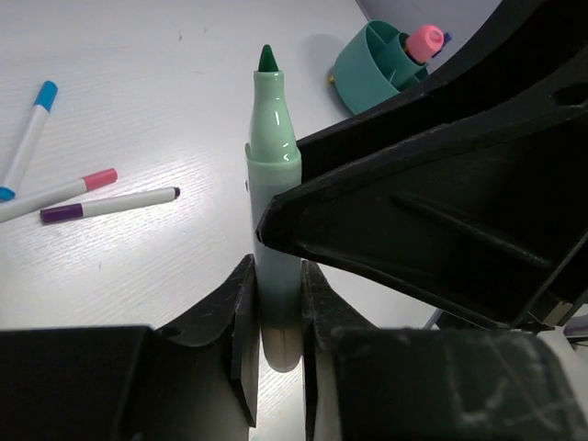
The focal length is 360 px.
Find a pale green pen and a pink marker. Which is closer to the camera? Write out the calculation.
Pale green pen: pixel (274, 160), depth: about 9.4 cm
Pink marker: pixel (425, 41), depth: about 50.2 cm
Comparison: 9.4 < 50.2
Closer to the camera: pale green pen
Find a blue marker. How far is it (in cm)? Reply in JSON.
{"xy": [13, 176], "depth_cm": 29.0}
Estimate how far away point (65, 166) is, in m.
0.32
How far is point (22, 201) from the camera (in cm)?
28.9
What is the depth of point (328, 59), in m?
0.61
